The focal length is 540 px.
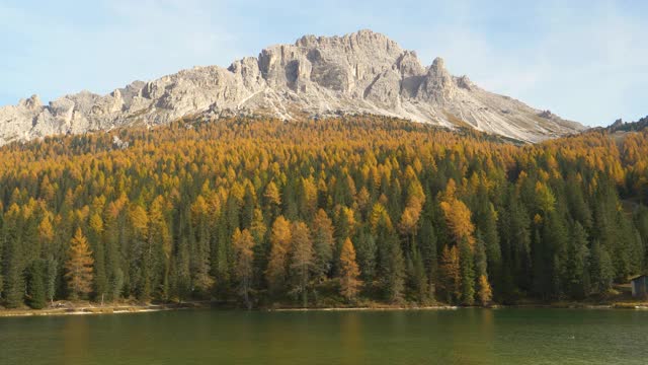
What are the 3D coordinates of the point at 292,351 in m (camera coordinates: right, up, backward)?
(-2.71, -14.31, -45.53)

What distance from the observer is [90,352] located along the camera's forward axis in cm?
4625

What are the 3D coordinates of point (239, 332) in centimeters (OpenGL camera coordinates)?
(-972, -1717, -6169)

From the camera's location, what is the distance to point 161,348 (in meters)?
48.5

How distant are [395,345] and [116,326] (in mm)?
38922

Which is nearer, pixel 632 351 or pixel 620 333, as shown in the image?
pixel 632 351

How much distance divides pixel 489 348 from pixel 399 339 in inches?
380

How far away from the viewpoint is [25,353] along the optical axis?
46.0m

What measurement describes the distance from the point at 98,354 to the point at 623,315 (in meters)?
67.8

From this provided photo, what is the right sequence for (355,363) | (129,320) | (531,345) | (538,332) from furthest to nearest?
(129,320), (538,332), (531,345), (355,363)

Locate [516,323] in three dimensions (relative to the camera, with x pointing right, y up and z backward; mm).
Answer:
(24022, -17591, -66812)

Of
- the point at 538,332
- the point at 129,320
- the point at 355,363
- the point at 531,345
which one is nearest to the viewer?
the point at 355,363

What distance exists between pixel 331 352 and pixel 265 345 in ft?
26.0

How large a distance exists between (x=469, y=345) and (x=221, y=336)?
26021 millimetres

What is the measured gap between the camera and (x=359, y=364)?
128ft

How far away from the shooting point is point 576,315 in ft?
252

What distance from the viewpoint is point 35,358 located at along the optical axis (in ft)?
141

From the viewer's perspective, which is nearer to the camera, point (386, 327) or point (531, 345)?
point (531, 345)

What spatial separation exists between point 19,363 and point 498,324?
51.1m

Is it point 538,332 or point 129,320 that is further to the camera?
point 129,320

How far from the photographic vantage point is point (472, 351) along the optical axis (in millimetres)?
44938

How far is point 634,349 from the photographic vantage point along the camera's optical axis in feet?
147

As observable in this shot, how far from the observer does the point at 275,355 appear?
43500mm
